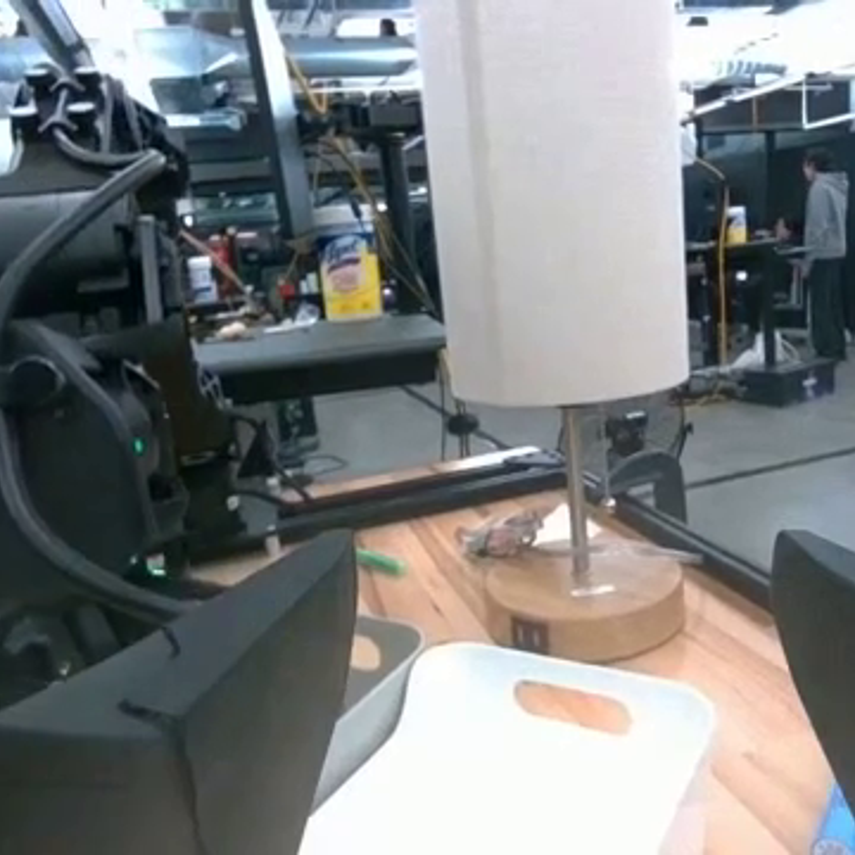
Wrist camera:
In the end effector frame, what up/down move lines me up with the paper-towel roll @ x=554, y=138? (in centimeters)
up by 5.9 centimeters
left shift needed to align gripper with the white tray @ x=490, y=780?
yes
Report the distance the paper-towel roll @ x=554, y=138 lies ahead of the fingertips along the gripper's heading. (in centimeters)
32.7 centimeters
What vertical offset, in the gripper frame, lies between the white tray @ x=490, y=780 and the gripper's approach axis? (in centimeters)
down by 19.1 centimeters
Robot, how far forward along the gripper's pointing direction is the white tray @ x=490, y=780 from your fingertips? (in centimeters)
15.2 centimeters
